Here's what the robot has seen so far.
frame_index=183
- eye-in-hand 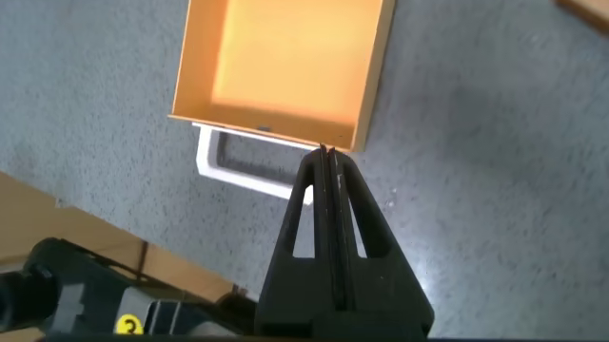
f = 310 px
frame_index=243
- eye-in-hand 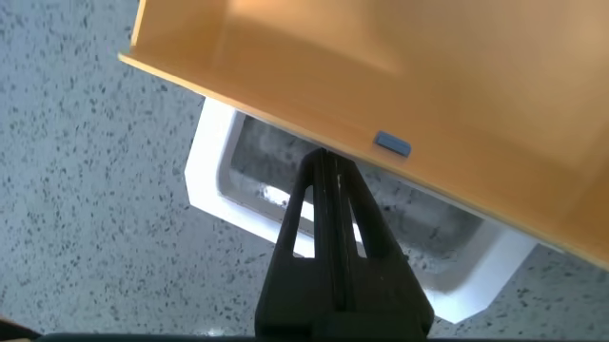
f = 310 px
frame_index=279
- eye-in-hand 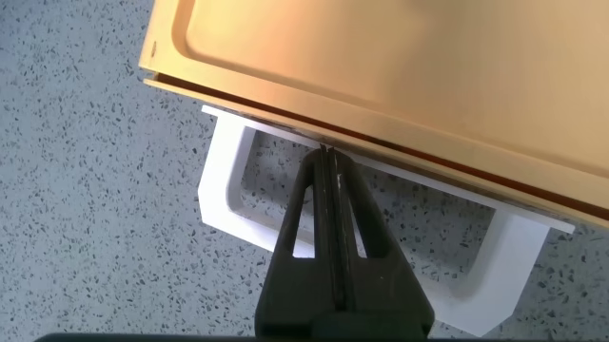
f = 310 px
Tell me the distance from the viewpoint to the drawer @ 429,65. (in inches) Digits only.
3.6
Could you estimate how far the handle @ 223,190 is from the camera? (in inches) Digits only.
5.8
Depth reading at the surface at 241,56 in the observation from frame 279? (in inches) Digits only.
4.2
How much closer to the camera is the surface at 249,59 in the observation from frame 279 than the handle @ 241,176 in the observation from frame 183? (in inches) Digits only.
8.6
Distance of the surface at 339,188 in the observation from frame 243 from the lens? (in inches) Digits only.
4.0
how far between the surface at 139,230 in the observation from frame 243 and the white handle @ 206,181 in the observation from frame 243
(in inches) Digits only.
3.0
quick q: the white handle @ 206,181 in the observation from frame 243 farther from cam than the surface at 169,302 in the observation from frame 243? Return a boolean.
False
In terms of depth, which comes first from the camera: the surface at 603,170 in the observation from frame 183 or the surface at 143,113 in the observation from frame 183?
surface at 603,170 in the observation from frame 183
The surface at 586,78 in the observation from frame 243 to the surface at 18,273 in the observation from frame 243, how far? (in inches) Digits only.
14.2
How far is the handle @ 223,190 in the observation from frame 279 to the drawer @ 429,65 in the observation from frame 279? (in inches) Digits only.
4.0
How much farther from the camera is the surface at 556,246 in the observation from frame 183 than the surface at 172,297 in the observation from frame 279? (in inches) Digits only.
1.9
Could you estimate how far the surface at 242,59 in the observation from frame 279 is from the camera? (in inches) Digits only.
4.2
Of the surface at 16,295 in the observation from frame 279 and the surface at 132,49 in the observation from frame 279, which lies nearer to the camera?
surface at 132,49 in the observation from frame 279
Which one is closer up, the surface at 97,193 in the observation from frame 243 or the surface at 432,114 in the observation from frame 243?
surface at 432,114 in the observation from frame 243
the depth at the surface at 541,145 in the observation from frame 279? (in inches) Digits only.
3.4
